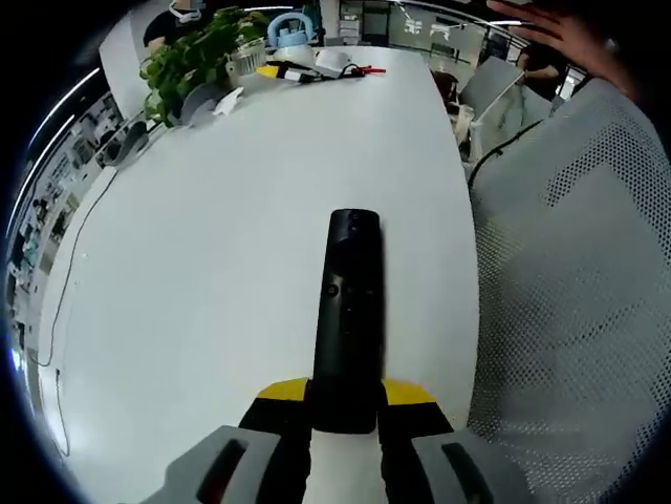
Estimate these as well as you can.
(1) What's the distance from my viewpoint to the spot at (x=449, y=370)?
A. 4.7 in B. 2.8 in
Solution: A
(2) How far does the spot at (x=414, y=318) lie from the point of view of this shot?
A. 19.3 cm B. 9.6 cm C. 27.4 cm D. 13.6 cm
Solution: D
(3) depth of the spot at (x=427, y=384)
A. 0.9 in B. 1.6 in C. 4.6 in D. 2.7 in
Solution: C
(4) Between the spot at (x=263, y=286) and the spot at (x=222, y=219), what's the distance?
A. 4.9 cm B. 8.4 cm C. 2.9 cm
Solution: B
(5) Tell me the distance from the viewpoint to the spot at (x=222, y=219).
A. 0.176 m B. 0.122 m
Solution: A
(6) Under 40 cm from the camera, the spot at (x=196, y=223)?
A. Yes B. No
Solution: A
